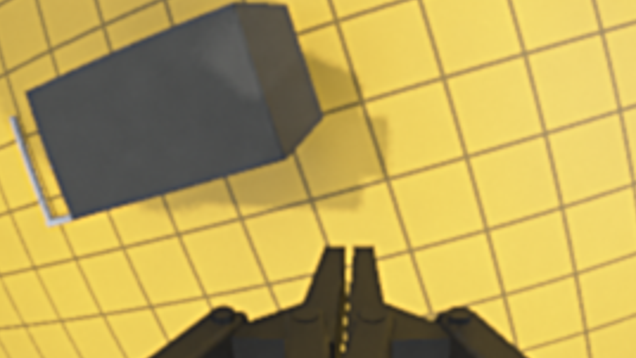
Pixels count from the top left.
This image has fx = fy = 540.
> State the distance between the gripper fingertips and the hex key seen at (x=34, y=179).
The Euclidean distance from the gripper fingertips to the hex key seen at (x=34, y=179) is 14.7 centimeters.
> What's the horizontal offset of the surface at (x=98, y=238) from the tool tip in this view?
I need to move sideways to line up with the surface at (x=98, y=238), and the move is 10.6 centimeters left.
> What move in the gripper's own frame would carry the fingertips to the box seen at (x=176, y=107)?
To touch the box seen at (x=176, y=107), the robot must shift its gripper 4.2 centimeters left, 4.1 centimeters up and 0.3 centimeters forward.
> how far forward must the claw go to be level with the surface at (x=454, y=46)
The surface at (x=454, y=46) lies ahead of the gripper tips, along the gripper axis, by 5.0 centimeters.
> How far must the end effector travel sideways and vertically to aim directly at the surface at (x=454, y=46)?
Getting the TCP in line with the surface at (x=454, y=46) takes 3.2 centimeters right and 5.3 centimeters up.
